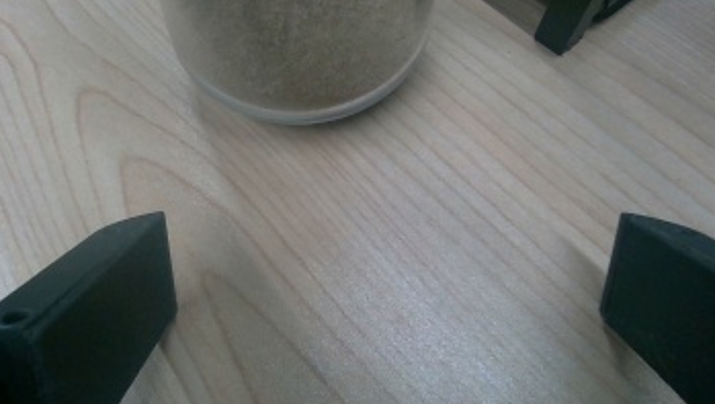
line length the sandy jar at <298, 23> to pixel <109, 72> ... 8.7 centimeters
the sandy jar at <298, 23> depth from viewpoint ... 10.3 centimeters
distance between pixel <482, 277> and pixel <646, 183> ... 6.0 centimeters
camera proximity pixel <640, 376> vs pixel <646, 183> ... pixel <640, 376>
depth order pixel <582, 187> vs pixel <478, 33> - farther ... pixel <478, 33>
